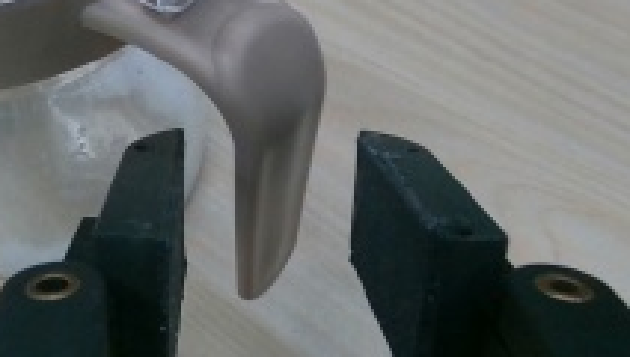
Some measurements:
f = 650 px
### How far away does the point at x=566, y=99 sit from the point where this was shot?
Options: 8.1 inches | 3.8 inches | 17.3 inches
8.1 inches

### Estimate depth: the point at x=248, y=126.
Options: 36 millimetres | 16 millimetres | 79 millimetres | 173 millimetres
79 millimetres

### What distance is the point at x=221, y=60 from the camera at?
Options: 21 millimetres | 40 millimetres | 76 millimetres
76 millimetres

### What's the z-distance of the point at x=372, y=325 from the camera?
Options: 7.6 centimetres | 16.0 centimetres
16.0 centimetres

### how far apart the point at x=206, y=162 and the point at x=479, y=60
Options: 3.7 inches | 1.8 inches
3.7 inches

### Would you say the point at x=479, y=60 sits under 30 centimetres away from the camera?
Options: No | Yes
Yes

